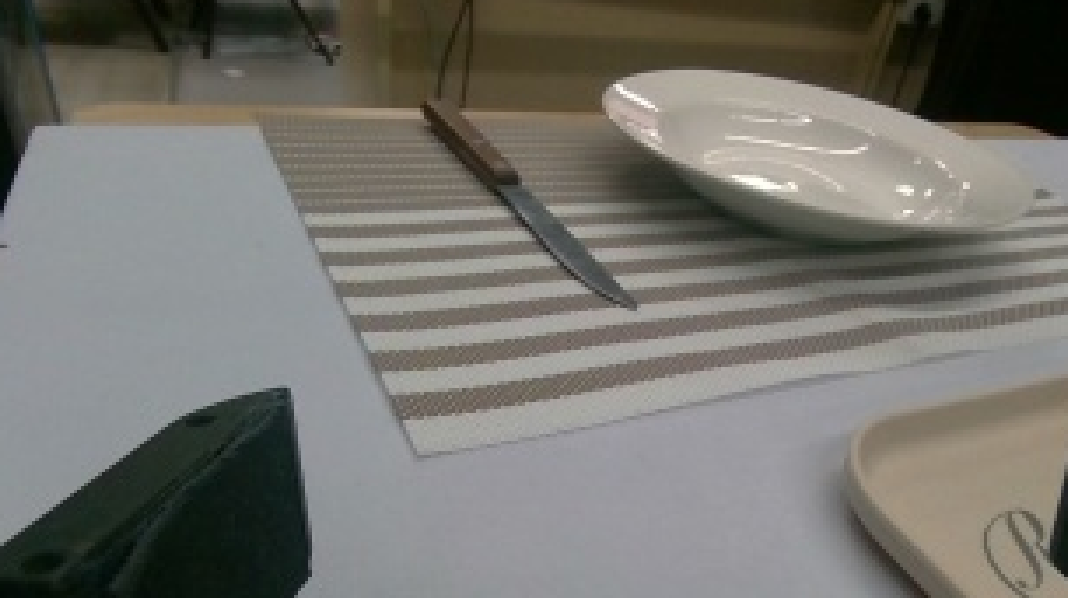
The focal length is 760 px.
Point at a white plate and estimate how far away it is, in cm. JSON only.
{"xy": [828, 166], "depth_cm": 42.6}
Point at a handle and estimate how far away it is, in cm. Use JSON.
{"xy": [453, 127], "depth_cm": 38.3}
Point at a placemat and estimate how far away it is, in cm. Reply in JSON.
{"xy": [512, 358], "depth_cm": 23.9}
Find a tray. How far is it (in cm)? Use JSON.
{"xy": [957, 463], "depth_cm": 22.5}
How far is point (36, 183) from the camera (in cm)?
29.0
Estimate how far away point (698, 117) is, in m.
0.423
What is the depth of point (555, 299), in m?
0.273
